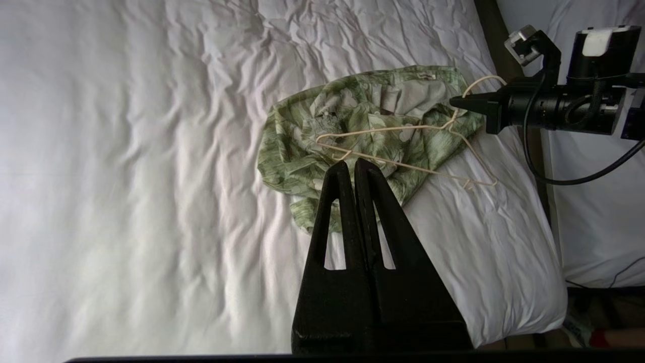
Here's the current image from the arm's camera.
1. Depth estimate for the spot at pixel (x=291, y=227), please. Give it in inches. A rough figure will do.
22 inches.
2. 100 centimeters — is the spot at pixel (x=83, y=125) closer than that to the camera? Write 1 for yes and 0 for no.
1
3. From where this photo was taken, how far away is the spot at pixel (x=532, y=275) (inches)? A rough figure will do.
29 inches.
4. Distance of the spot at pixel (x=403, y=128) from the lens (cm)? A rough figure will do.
65 centimeters.
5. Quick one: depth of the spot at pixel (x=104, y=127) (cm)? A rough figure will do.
50 centimeters.
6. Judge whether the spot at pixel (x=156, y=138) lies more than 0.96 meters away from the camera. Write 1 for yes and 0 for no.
0
